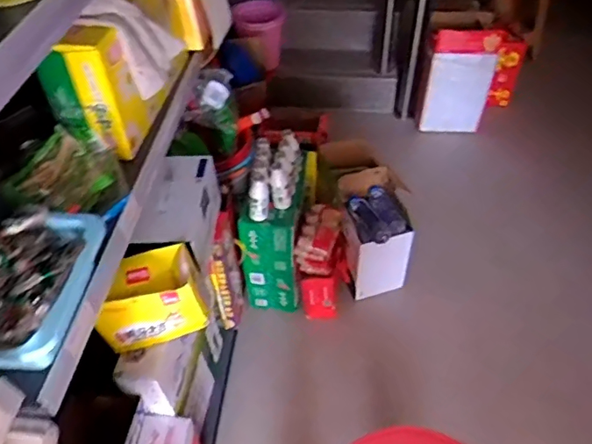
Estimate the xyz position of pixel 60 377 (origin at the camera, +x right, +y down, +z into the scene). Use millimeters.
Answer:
(-272, 180, 605)

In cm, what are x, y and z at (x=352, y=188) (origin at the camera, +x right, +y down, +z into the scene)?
(17.8, -10.7, 164.8)

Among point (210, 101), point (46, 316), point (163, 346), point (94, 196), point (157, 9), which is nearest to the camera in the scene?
point (46, 316)

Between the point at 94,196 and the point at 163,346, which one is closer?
the point at 94,196

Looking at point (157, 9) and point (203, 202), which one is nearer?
point (157, 9)

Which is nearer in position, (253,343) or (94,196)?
(94,196)

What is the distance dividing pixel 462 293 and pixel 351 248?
76.6 cm

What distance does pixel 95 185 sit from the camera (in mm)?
750

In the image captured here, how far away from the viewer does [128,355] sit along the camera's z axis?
3.342 feet

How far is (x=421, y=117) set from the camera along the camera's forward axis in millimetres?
2489

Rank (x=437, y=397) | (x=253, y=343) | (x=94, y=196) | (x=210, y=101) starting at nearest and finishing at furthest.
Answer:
1. (x=94, y=196)
2. (x=210, y=101)
3. (x=253, y=343)
4. (x=437, y=397)

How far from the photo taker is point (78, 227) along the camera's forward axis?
26.31 inches

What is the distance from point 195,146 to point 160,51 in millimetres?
648

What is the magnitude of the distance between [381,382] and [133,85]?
1520mm

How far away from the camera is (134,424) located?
3.467ft

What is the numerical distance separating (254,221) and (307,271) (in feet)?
0.78

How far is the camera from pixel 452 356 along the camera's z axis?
216.5 centimetres

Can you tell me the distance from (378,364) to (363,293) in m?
0.44

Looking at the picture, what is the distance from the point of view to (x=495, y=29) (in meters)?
2.21

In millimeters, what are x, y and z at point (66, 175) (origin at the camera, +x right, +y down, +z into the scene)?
(-331, -66, 753)

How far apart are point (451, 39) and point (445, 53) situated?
0.180ft

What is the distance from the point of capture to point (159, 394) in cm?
101.4

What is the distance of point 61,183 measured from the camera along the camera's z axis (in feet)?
2.46
